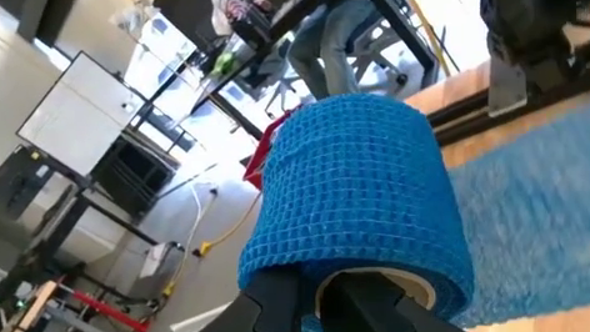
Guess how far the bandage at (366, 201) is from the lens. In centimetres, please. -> approximately 9 cm
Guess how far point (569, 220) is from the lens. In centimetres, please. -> approximately 45 cm
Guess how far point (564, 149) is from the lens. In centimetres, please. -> approximately 51 cm
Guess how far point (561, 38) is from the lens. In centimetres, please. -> approximately 53 cm
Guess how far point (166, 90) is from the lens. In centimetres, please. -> approximately 401 cm
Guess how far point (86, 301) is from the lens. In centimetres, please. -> approximately 298 cm
